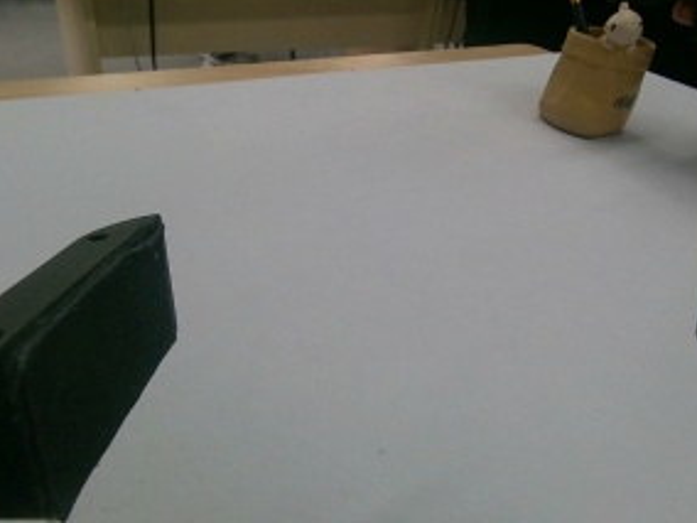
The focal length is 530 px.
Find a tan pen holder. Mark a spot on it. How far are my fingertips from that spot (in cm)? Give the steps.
Where the fingertips would meet: at (427, 237), depth ~ 11.2 cm
Tan pen holder: at (592, 89), depth ~ 43.3 cm
Forward = object depth - fingertip depth = 43.3 - 11.2 = 32.1 cm
Right of the fingertips ~ 16.3 cm
Down from the fingertips ~ -11.5 cm
Distance = sqrt(forward**2 + right**2 + down**2) = sqrt(32.1**2 + 16.3**2 + (-11.5)**2) = 37.8 cm
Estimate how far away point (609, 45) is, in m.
0.414
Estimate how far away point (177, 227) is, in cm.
26.9
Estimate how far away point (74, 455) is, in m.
0.066
